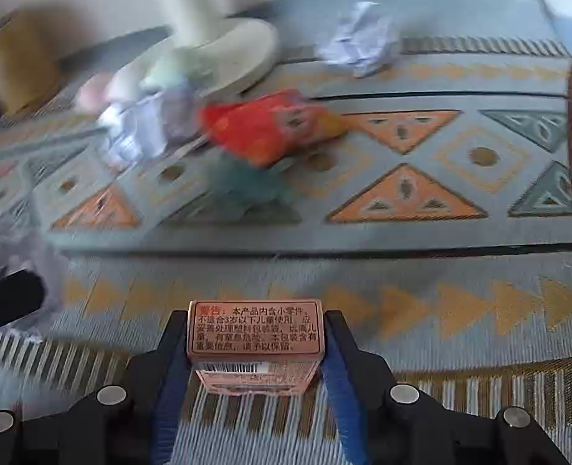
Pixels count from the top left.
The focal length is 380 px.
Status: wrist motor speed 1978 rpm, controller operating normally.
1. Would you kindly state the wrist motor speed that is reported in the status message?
The reported wrist motor speed is 1978 rpm.
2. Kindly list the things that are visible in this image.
The image shows a gripper, a small pinkish box, a patterned cloth, a red object, a teal object, crumpled whitish pieces and a pale round base.
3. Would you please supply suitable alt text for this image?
A gripper surrounds a small printed box above a geometrically patterned cloth, with blurred objects behind it.
4. Say whether the red packet at (267, 128) is located less than 50 centimetres from the camera that shot this. (Y/N)
Y
5. depth of the small pink box at (255, 340)
10.6 centimetres
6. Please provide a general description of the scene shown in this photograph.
A dark gripper with blue inner surfaces is positioned around a small pinkish box printed with Chinese text and a barcode. Beneath it lies a cloth decorated with triangles, diamonds and stripes. Several blurred items, including a red object and crumpled whitish pieces, rest in the background near a pale round base.
